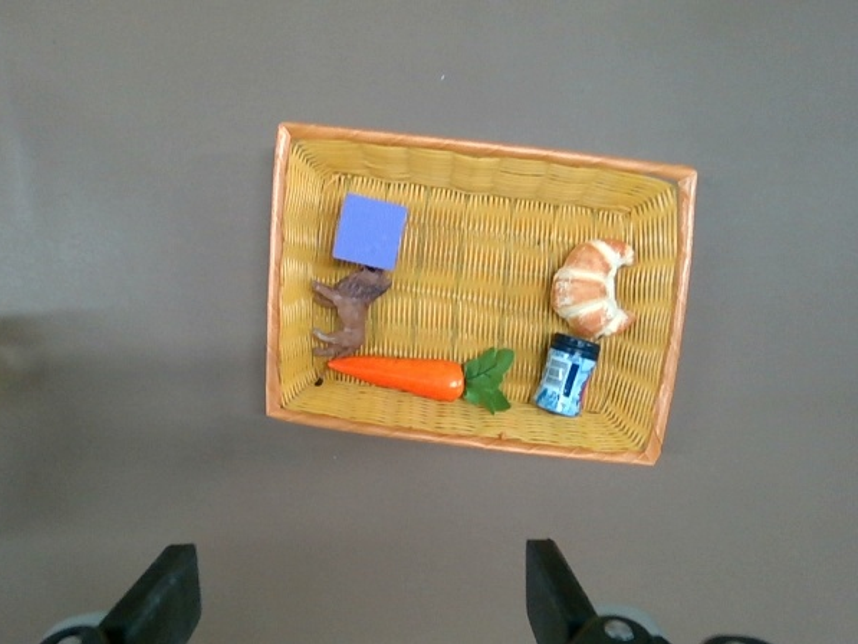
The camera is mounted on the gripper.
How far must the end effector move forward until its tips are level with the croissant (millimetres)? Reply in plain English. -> Only counting the approach direction, the croissant is forward of the fingertip plane by 384mm.
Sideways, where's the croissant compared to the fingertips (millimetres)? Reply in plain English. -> The lateral move that lines the hand up with the croissant is 194mm to the right.
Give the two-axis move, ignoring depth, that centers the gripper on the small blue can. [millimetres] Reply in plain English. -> The in-plane displacement between the gripper axis and the small blue can amounts to 184mm to the right and 4mm up.
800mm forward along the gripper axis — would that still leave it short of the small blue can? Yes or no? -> No.
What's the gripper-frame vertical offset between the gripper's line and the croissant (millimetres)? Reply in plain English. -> The gripper's vertical error to the croissant, expressed in its own frame, is 59mm up.
